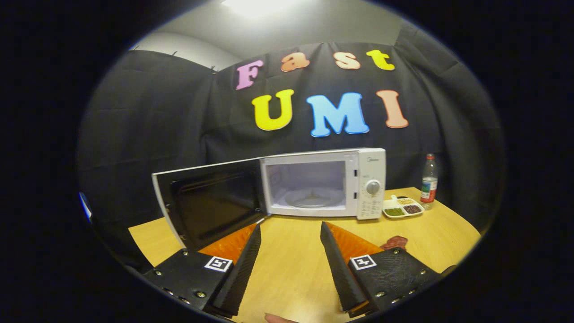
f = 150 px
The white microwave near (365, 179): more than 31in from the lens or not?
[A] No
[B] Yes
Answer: A
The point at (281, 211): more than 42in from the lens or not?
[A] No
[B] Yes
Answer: A
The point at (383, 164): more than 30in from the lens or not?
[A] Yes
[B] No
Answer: B
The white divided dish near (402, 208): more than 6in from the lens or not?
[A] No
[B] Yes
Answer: B
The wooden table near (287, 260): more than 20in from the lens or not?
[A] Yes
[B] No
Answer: B
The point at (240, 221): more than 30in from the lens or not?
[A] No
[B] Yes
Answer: A
